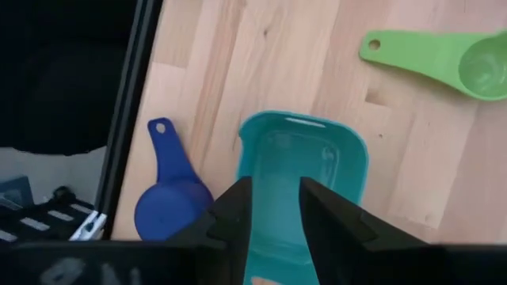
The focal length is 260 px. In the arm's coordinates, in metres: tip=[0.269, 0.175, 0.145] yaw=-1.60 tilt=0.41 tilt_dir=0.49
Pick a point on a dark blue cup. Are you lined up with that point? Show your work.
Dark blue cup: pixel (168, 203)
Where the gripper would land: (296, 159)
Gap right in the picture ≈ -0.119 m
Gap up in the picture ≈ -0.040 m
Picture right, in the arm's axes = (cos(yaw), sin(yaw)) = (cos(-1.60), sin(-1.60)) = (-0.029, -1.000)
Picture up, in the arm's axes = (-sin(yaw), cos(yaw)) = (1.000, -0.029)
Move = gap right × picture right + gap up × picture up = -0.119 × (-0.029, -1.000) + (-0.040) × (1.000, -0.029) = (-0.037, 0.120) m
Goal = tip + move = (0.269, 0.175) + (-0.037, 0.120) = (0.232, 0.295) m
Distance to move = √((-0.037)² + 0.120²) = 0.126 m
Lined up (within 0.02 m)? 0.126 ≥ 0.02, so no
